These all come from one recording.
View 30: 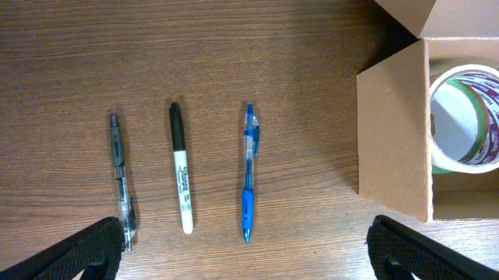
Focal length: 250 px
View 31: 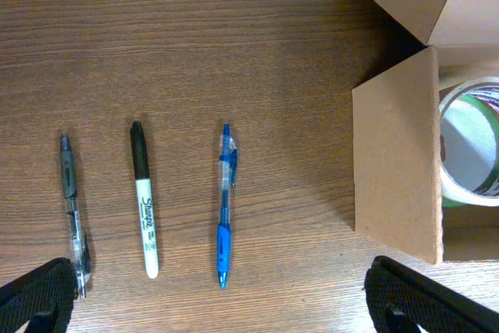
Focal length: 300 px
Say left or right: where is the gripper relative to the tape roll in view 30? Left
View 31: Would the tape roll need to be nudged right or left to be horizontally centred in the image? Left
